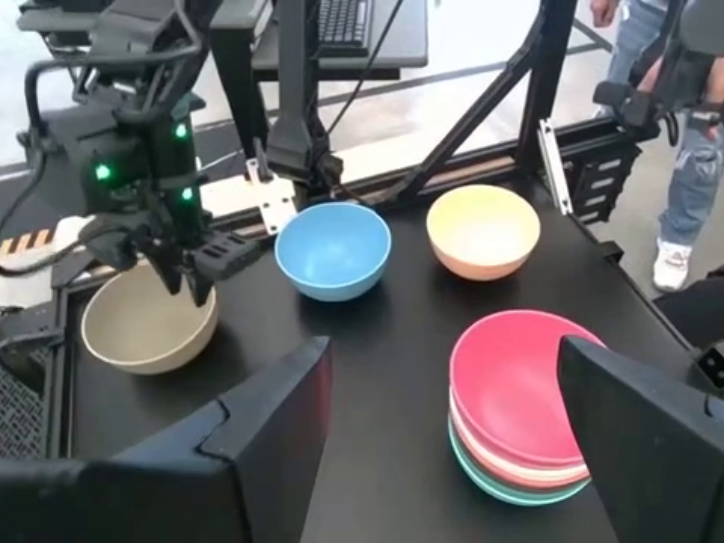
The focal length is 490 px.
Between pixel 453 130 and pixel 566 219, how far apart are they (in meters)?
0.223

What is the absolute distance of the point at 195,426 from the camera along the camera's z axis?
6.8 centimetres

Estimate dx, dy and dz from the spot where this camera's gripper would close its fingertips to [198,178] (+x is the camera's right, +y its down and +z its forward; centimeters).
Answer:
(-17.0, -10.6, 36.0)

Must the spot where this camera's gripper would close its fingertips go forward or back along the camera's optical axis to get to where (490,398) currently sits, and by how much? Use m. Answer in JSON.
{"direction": "forward", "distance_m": 0.342}

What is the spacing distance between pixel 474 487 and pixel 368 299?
10.73 inches

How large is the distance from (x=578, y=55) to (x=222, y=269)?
119.84 inches

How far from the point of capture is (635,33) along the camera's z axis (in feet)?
4.060

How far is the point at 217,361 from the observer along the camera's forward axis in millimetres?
617

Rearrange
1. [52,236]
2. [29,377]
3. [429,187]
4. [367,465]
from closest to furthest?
[367,465] < [29,377] < [429,187] < [52,236]

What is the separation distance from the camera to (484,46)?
2.916m

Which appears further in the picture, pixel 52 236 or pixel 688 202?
pixel 52 236

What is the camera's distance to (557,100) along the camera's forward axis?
252.1 cm

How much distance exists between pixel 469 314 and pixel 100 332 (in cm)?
44.7

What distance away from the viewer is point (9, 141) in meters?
2.523

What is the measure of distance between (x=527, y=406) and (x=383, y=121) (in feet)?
7.192

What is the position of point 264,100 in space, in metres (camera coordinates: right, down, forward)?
(-0.215, -0.382, 1.114)

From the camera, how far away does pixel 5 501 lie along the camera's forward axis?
0.038 meters

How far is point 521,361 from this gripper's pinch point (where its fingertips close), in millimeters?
388

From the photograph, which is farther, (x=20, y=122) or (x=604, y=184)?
(x=20, y=122)

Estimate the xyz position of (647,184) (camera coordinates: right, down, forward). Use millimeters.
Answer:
(1243, -378, 2020)

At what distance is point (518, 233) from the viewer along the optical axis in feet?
2.104

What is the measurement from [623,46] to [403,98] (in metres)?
1.417

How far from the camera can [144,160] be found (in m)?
0.425

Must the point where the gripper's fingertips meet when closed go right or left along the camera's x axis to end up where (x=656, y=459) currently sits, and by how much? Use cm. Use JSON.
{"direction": "right", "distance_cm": 2.4}

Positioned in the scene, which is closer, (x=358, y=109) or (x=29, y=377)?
(x=29, y=377)

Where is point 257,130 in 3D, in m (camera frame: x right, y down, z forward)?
(-0.235, -0.320, 1.135)

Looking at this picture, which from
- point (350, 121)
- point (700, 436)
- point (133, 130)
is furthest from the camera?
point (350, 121)
